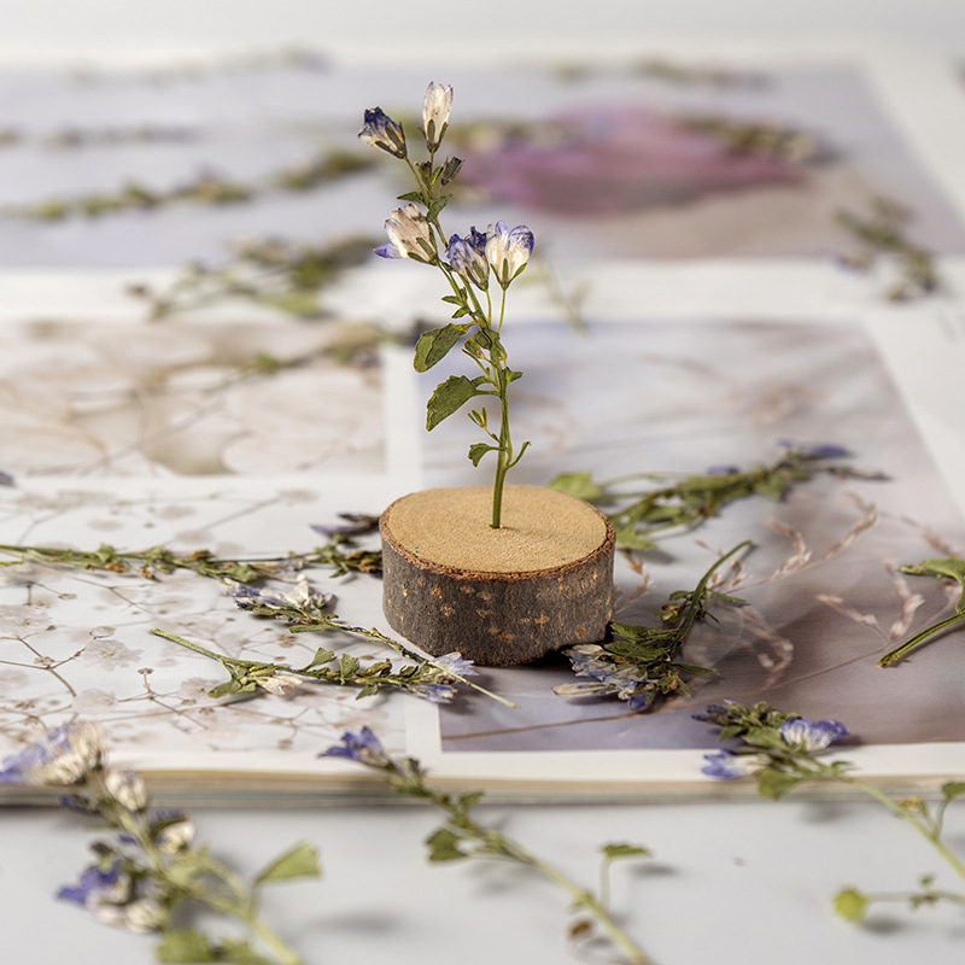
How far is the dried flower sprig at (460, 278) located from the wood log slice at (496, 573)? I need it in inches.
~2.2 inches
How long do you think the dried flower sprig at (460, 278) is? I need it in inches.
~3.1 inches
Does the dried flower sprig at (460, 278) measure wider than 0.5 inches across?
Yes
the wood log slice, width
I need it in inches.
~1.7 inches
